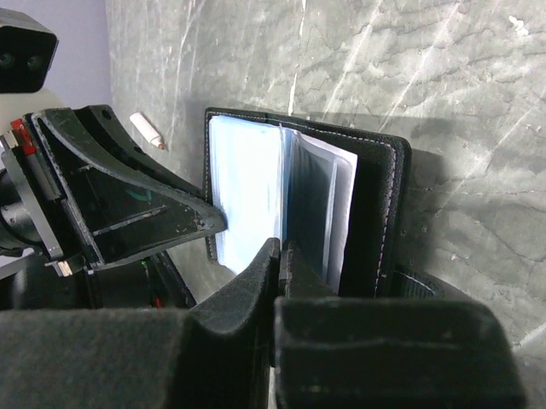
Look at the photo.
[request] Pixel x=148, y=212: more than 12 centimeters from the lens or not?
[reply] Yes.
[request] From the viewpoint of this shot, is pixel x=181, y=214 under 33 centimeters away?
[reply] Yes.
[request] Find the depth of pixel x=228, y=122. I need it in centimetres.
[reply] 20.9 centimeters.
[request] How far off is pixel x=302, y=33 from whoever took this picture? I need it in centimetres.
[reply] 16.0 centimeters.
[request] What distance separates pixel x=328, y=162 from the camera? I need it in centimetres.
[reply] 13.9 centimeters.
